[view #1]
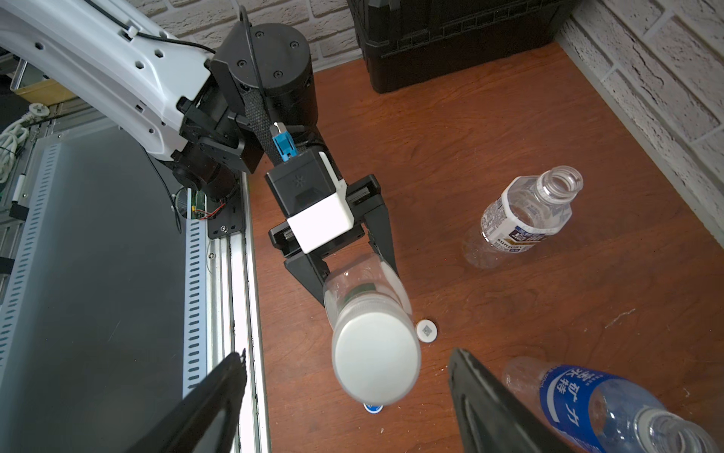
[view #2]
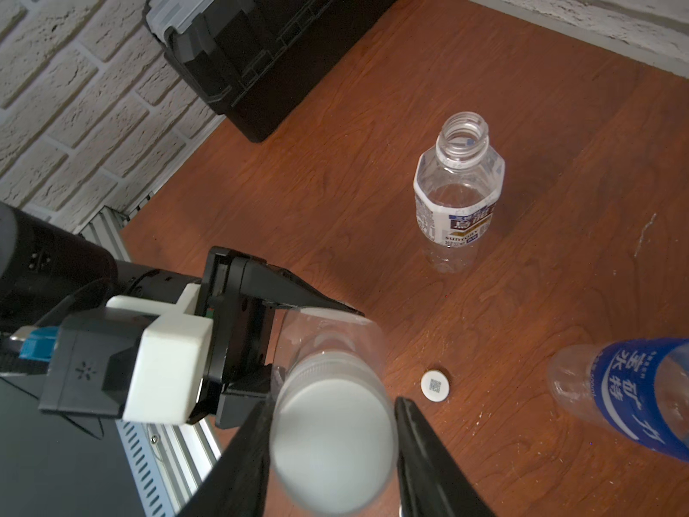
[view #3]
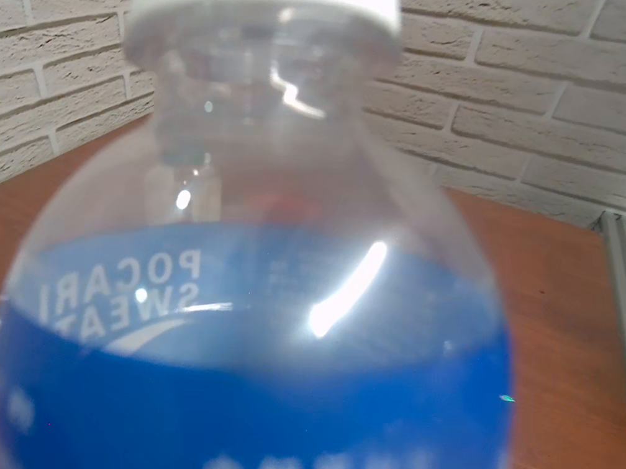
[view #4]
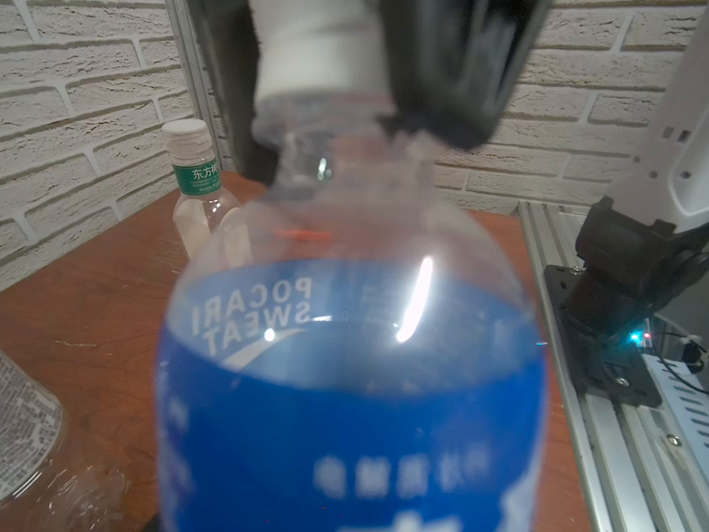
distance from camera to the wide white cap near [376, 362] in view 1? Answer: 10.4 centimetres or so.
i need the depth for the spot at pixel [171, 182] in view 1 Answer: 53.1 centimetres or so.
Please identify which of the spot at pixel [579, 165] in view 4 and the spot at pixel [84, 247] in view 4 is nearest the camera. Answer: Looks like the spot at pixel [84, 247] in view 4.
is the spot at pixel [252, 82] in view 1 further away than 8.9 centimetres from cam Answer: Yes
